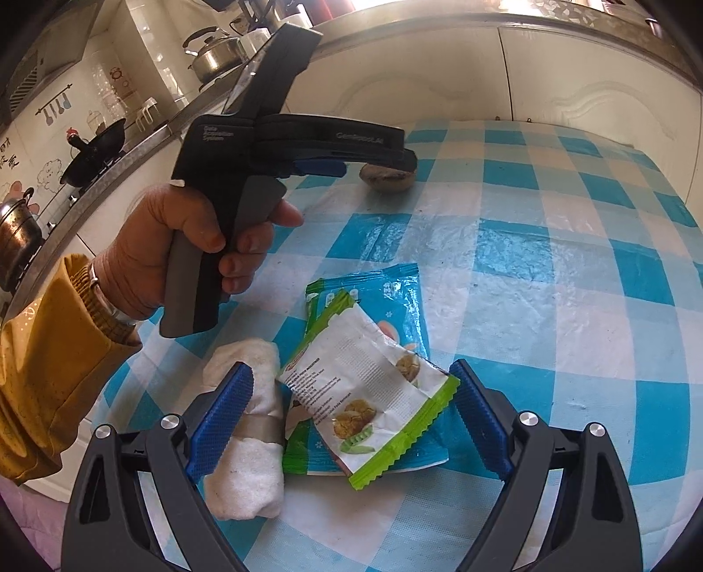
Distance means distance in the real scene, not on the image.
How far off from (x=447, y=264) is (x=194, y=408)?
0.527 ft

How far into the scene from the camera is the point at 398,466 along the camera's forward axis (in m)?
0.092

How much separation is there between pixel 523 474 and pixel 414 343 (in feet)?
0.282

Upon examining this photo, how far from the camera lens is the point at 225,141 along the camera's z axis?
0.353 feet

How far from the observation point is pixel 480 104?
308mm

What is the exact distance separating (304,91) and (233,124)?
0.410 m

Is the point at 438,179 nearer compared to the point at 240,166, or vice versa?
the point at 240,166

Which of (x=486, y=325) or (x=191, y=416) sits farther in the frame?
(x=486, y=325)

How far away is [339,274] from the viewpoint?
194 millimetres

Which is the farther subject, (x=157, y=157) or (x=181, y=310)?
(x=157, y=157)

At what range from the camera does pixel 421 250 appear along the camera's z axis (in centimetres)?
18.5

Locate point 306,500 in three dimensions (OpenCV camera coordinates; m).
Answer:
(-0.023, 0.101, 0.101)

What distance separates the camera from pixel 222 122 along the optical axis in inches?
4.04

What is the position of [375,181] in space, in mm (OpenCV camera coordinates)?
(21, -105, 246)

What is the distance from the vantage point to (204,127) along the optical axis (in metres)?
0.098

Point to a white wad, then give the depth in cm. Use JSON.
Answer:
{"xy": [250, 445], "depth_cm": 10.0}

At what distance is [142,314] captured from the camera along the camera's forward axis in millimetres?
144

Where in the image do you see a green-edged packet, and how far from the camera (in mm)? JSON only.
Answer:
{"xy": [374, 401], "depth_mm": 102}

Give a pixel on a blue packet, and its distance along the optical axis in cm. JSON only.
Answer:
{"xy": [395, 290], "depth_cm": 15.4}

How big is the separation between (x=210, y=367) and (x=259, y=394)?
0.035 metres
